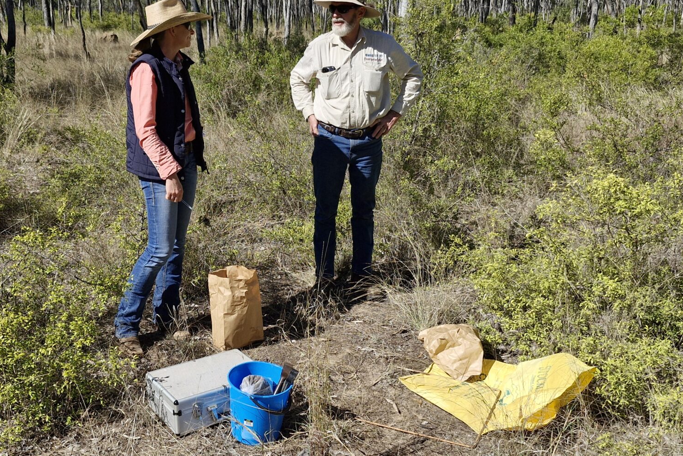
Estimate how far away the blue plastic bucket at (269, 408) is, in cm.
256.6
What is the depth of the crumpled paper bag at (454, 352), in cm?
305.9
